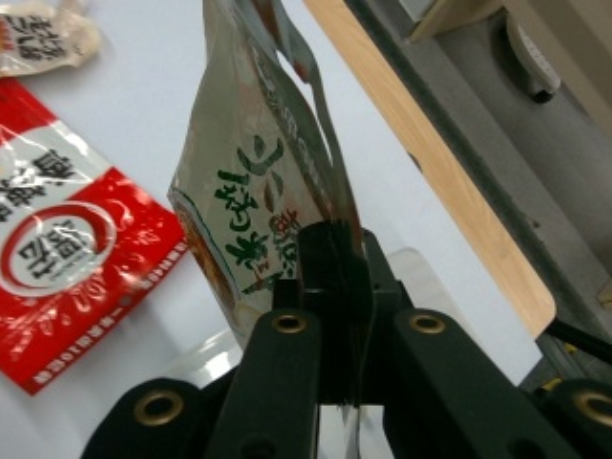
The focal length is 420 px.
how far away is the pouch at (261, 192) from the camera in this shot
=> 13.6 centimeters
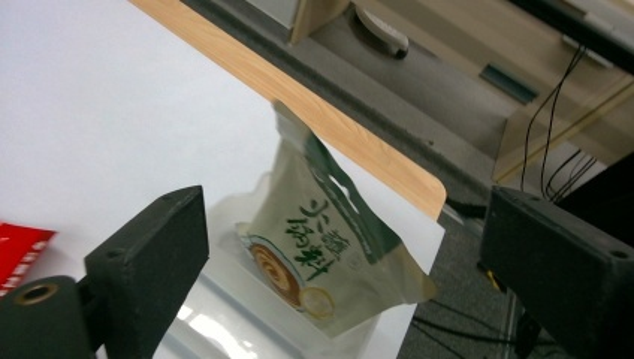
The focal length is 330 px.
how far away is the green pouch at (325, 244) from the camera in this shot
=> 22.2 centimeters
